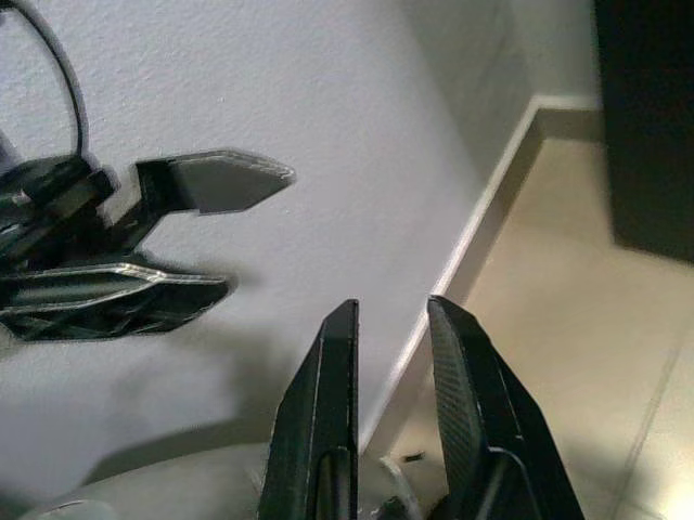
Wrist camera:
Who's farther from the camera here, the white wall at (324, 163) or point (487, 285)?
The farther one is point (487, 285).
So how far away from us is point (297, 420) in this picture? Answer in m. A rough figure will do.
I'd say 0.07 meters.
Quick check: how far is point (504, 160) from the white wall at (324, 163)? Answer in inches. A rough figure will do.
~18 inches
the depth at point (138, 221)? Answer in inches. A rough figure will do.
About 8 inches from the camera.
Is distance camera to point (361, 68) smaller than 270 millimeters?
no
